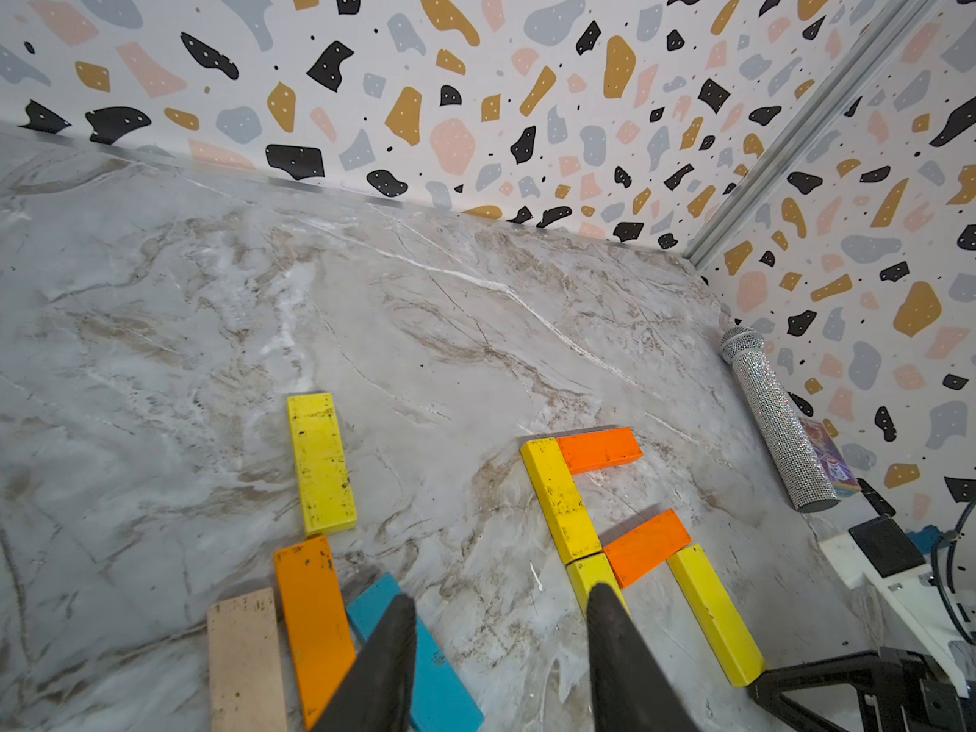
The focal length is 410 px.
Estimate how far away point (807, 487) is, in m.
0.42
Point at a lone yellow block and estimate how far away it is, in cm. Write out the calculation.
Pixel: (321, 462)
Edges: (311, 394), (332, 533)
Apparent size = sqrt((332 - 311)^2 + (533 - 394)^2) = 141 px
Real size ≈ 9.0 cm
Depth = focal length * real size / apparent size = 410 * 9.0 / 141 = 26.2 cm
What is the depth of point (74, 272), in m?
0.29
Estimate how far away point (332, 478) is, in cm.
25.9
